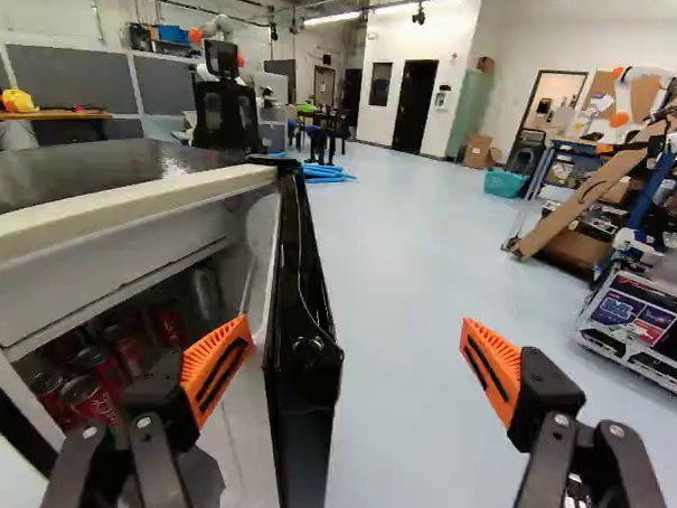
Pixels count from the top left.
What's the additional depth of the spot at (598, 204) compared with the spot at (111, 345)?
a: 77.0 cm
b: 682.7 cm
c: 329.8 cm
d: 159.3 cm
d

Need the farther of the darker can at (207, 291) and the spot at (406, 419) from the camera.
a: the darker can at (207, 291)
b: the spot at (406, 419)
b

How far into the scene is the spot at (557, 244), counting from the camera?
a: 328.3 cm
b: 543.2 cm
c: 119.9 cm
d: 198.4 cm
d

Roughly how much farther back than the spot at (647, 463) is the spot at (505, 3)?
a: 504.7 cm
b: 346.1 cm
a

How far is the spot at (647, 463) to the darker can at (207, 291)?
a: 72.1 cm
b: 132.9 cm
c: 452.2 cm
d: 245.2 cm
a

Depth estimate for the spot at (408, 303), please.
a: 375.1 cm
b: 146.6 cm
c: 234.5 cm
b

